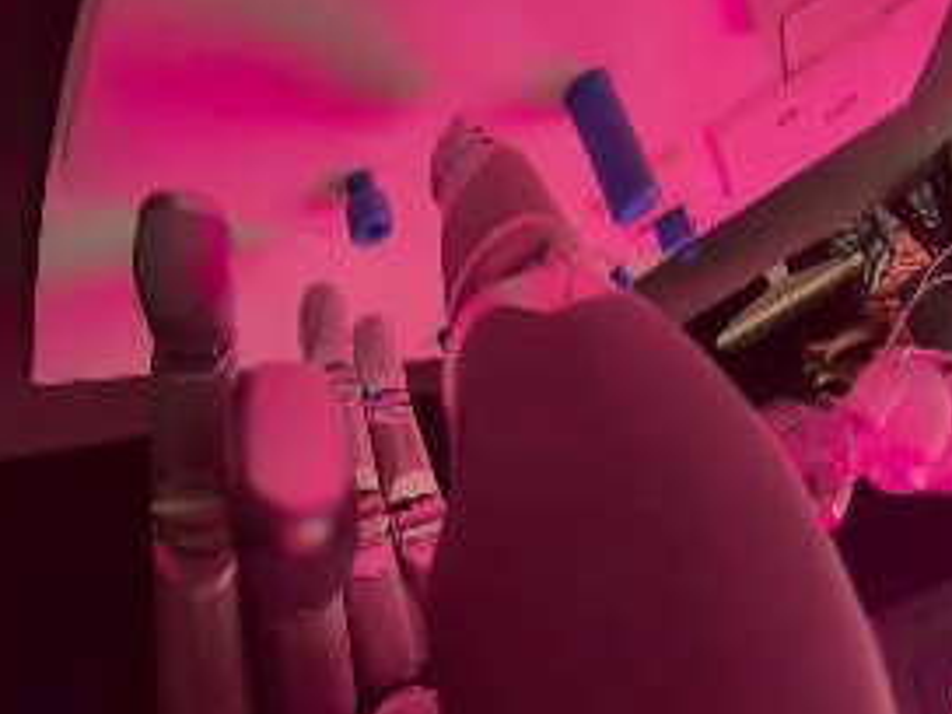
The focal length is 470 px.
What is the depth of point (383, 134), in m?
0.123
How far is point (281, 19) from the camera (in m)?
0.080
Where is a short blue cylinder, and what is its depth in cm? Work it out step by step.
Location: (617, 159)
Edges: (581, 77), (641, 215)
Span in the image = √((641 - 581)² + (215 - 77)²) = 150 px
Physical span ≈ 3.9 cm
Distance = focal length · physical span / span in the image = 470 · 3.9 / 150 = 12.2 cm
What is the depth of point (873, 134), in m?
0.297
